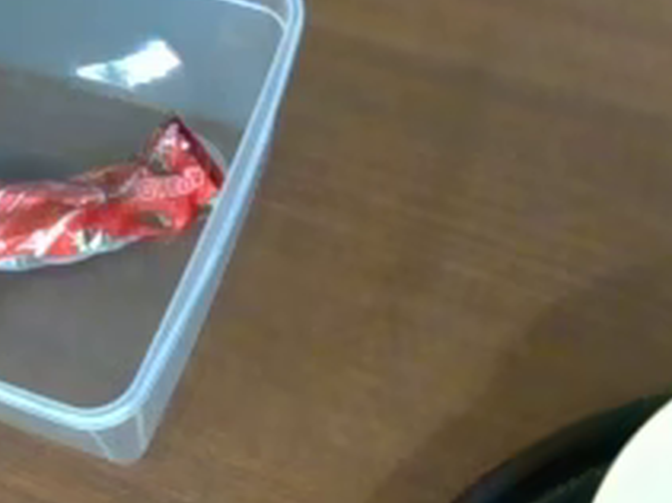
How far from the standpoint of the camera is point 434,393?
429 millimetres

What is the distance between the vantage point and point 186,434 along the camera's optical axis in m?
0.413

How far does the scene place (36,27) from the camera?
1.483ft

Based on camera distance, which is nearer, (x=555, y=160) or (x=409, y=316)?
(x=409, y=316)

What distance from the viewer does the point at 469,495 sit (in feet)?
1.334

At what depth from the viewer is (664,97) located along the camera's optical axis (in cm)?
49.9

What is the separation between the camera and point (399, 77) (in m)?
0.496

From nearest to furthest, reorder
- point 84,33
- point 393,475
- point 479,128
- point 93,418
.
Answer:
1. point 93,418
2. point 393,475
3. point 84,33
4. point 479,128

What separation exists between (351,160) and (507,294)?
0.292 feet

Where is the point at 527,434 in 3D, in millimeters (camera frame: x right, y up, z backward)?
(72, -72, -424)

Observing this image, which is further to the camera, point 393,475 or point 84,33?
point 84,33

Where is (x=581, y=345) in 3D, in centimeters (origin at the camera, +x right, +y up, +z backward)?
(9.5, -3.8, -44.3)

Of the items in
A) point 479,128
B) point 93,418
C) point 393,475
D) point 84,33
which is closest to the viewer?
point 93,418

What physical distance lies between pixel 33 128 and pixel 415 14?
18.7 cm

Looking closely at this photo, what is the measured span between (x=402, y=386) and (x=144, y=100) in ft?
0.568

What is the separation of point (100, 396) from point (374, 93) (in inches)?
7.41

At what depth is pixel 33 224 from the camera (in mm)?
409

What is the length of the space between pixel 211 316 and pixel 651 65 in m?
0.229

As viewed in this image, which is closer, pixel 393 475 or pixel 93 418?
pixel 93 418

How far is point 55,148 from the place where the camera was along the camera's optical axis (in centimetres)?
46.1

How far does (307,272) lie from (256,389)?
57 mm

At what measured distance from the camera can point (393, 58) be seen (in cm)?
50.0

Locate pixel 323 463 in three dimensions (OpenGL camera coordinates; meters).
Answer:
(-0.006, -0.084, -0.412)
